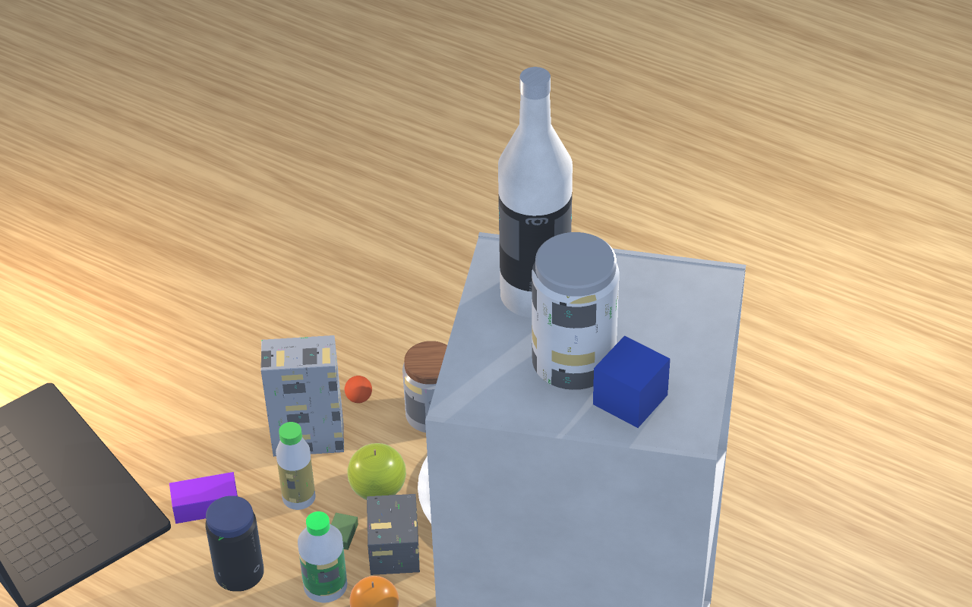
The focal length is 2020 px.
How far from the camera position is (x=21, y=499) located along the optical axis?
2.779 meters

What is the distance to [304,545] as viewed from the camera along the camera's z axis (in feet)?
8.531

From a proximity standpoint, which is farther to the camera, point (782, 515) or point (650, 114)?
point (650, 114)

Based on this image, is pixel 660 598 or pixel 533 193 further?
pixel 660 598

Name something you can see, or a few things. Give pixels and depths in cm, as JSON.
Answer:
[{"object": "ball", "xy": [358, 389], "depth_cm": 288.2}, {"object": "jar", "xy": [234, 543], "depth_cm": 259.9}]

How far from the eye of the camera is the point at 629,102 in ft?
11.062

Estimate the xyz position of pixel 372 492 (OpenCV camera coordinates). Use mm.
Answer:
(-154, 256, 2739)

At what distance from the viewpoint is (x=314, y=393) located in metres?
2.753

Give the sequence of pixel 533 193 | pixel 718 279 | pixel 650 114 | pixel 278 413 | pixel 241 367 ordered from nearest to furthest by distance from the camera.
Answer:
pixel 533 193, pixel 718 279, pixel 278 413, pixel 241 367, pixel 650 114

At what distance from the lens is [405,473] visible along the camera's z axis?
2.769 metres

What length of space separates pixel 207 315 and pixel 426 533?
0.539 meters

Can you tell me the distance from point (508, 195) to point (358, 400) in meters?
0.899

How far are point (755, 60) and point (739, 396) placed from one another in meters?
0.774

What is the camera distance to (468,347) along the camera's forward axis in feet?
7.001

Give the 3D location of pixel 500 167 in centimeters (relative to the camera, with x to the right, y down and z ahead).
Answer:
(1.5, -13.8, 204.8)

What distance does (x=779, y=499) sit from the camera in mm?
2772

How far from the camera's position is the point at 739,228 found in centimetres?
315.3

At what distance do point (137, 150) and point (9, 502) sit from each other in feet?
2.467
